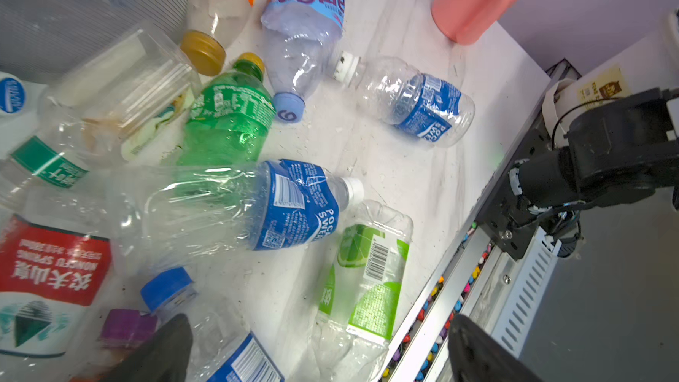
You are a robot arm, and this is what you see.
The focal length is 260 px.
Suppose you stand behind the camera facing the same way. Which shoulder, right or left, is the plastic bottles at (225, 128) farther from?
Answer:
right
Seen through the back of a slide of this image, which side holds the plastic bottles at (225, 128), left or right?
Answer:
right
